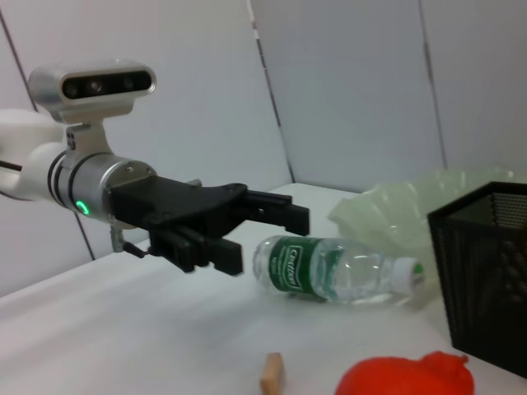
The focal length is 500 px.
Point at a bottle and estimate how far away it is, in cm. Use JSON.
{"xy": [330, 269], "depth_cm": 46.4}
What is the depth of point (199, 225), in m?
0.34
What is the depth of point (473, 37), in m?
0.54
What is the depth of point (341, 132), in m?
0.81
